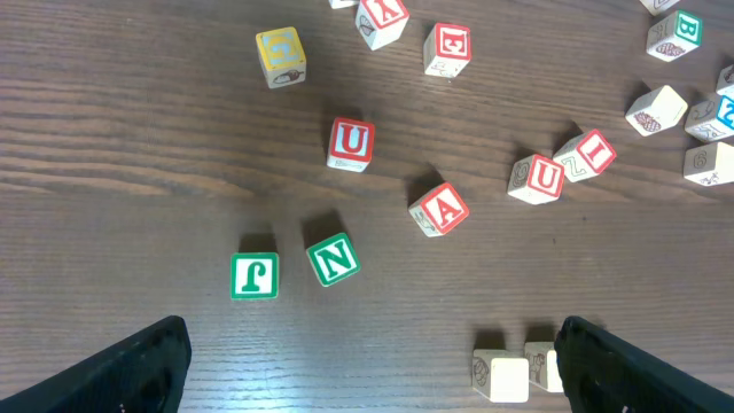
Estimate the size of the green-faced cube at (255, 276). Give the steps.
Actual size ≈ 3.1 cm
Endpoints: (231, 276), (278, 276)
Size in pixels = 278 - 231 = 47 px
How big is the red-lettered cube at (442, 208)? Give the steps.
Actual size ≈ 3.7 cm
Endpoints: (420, 225), (459, 196)
Size in pixels = √((459 - 420)² + (225 - 196)²) = 49 px
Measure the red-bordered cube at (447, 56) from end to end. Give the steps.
Actual size ≈ 4.2 cm
Endpoints: (447, 24), (447, 77)
Size in pixels = 77 - 24 = 53 px
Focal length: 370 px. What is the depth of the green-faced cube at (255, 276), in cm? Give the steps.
Depth = focal length · actual size / size in pixels = 370 · 3.1 / 47 = 24.4 cm
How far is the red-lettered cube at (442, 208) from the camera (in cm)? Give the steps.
Depth = focal length · actual size / size in pixels = 370 · 3.7 / 49 = 27.9 cm
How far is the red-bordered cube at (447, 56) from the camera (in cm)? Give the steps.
Depth = focal length · actual size / size in pixels = 370 · 4.2 / 53 = 29.3 cm
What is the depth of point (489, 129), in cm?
33.2
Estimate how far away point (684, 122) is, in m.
0.375
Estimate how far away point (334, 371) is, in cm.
27.8
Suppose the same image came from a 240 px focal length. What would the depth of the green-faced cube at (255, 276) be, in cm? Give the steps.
Depth = focal length · actual size / size in pixels = 240 · 3.1 / 47 = 15.8 cm
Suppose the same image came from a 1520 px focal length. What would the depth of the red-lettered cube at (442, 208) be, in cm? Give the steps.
Depth = focal length · actual size / size in pixels = 1520 · 3.7 / 49 = 114.8 cm
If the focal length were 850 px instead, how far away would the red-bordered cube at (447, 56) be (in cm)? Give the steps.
Depth = focal length · actual size / size in pixels = 850 · 4.2 / 53 = 67.4 cm
